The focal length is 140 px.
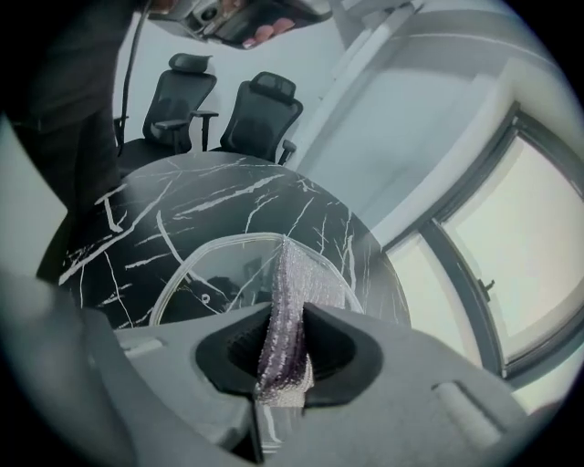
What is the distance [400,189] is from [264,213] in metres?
0.506

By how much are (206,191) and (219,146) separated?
1.060 metres

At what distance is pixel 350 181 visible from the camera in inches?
26.72

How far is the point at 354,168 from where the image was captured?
0.664m

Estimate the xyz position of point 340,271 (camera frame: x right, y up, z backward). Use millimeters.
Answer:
(102, -82, -286)

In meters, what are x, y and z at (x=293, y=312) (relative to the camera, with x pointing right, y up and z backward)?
(0.000, -0.060, -0.096)

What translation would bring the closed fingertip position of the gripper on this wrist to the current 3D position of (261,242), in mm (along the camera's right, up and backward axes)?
(-50, 38, -130)

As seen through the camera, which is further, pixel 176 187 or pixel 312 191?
pixel 312 191

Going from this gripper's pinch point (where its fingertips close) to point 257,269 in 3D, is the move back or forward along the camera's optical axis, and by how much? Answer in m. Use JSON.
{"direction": "forward", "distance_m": 0.094}

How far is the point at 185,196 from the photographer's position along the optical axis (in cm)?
21.7

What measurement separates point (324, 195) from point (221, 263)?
464mm

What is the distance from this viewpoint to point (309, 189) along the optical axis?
504 mm

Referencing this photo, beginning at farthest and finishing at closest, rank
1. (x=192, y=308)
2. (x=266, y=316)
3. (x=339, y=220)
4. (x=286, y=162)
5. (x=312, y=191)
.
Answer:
(x=286, y=162) → (x=312, y=191) → (x=339, y=220) → (x=192, y=308) → (x=266, y=316)

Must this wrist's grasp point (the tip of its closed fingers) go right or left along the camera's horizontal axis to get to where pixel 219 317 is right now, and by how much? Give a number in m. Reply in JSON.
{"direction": "left", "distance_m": 0.036}

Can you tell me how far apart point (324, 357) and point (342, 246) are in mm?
307

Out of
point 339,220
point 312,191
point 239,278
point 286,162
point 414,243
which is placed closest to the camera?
point 239,278

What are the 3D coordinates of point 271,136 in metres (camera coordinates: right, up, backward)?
(-0.181, 0.787, -0.963)

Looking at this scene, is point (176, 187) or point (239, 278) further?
point (176, 187)

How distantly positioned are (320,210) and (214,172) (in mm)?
323

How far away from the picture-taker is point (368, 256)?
387 millimetres

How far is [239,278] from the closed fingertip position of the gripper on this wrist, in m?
0.099

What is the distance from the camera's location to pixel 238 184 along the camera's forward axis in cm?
31.6

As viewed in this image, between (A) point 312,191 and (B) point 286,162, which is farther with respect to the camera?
(B) point 286,162

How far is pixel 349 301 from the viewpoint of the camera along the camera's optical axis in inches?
9.42

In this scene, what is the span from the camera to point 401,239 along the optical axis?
2.024 ft

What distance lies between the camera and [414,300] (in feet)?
1.829

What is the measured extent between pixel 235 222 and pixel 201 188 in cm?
11.6
